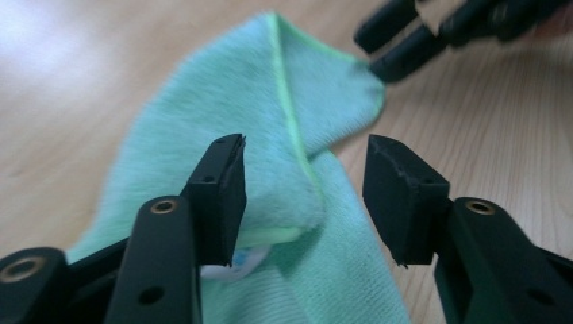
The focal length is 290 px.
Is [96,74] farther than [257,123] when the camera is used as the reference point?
Yes

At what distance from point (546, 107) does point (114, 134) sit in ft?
0.968

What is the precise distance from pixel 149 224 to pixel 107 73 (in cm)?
18.9

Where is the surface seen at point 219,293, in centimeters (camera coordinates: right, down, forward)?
(-3.1, 6.1, 13.5)

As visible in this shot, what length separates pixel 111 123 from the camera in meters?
0.190

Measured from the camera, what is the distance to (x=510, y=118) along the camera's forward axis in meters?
0.200

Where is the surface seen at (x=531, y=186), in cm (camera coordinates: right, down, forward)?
(15.0, 1.5, 17.8)

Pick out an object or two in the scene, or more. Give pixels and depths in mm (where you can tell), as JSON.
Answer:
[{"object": "white tag", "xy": [235, 269]}, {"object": "cloth", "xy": [284, 115], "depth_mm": 184}]

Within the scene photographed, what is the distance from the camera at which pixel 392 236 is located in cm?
8.7

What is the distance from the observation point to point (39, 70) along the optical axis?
20.8 cm

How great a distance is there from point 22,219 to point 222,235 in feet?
0.500

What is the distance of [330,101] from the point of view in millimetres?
200

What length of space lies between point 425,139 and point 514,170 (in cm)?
5.7

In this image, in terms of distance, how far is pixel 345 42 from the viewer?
228 millimetres

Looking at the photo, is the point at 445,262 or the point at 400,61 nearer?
the point at 445,262

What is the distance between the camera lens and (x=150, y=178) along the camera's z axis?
0.158 metres

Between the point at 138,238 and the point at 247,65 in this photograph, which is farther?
the point at 247,65

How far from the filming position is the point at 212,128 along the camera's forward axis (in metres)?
0.178
